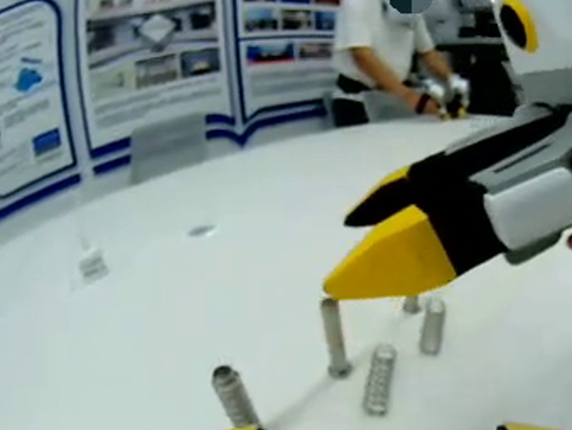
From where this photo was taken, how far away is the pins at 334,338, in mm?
210 mm
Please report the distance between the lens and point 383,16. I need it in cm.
137.3 cm
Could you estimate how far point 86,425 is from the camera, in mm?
207 mm
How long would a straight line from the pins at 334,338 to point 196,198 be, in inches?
22.2 in
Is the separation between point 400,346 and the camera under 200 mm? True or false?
false
